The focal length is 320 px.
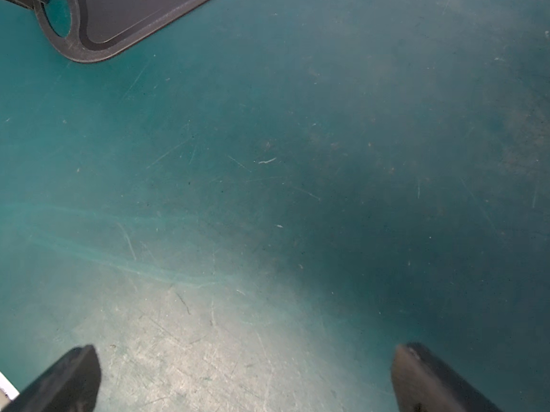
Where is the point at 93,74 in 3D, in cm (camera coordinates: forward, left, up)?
(30.9, 19.0, 12.8)

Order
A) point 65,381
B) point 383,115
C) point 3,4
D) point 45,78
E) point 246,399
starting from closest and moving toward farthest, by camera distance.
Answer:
point 65,381
point 246,399
point 383,115
point 45,78
point 3,4

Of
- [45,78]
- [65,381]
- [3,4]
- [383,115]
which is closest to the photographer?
[65,381]

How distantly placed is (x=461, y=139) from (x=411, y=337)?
148 mm

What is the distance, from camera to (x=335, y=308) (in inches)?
9.66

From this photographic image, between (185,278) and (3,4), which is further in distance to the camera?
(3,4)

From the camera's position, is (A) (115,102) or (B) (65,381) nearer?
(B) (65,381)

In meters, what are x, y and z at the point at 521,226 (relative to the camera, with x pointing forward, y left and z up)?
(0.254, -0.174, -0.013)

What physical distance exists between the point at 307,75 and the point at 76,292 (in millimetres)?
270

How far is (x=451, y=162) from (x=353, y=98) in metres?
0.091

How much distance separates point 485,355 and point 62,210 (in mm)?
350

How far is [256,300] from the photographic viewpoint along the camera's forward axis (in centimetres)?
24.9

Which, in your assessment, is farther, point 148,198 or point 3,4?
point 3,4

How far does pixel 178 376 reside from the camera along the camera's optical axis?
0.784 ft

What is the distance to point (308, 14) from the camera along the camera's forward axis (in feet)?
1.018

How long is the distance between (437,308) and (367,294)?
0.047 m

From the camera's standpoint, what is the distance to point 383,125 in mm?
278

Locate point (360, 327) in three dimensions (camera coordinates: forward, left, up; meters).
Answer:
(0.242, -0.059, -0.081)

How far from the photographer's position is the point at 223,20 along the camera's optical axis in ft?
1.033

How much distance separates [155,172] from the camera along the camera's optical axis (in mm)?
279

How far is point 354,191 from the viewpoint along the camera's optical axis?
26.6 centimetres

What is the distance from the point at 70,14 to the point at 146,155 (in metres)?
0.200

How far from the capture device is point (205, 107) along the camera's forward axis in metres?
0.292
